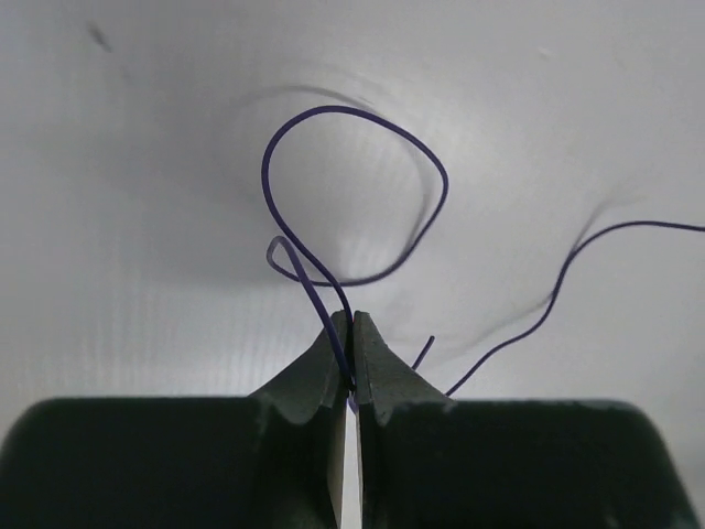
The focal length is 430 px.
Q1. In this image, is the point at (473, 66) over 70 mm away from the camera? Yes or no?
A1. yes

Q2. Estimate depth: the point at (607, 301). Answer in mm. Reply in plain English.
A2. Relative to the camera, the point at (607, 301) sits at a depth of 199 mm.

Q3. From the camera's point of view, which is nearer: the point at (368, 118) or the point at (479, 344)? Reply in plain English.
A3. Looking at the point at (368, 118) and the point at (479, 344), the camera sits closer to the point at (368, 118).

